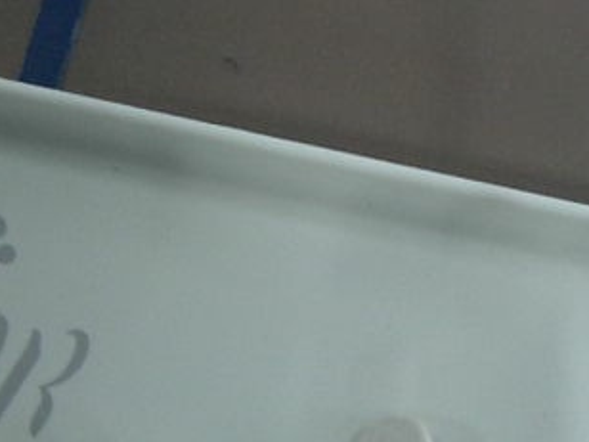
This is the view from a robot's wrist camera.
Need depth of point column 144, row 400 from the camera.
about 19.3 cm

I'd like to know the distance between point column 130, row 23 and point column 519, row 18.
about 8.7 cm

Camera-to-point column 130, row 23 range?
about 20.2 cm

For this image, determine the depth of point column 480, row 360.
about 18.9 cm

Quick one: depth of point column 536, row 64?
about 19.5 cm

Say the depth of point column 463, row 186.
about 18.4 cm

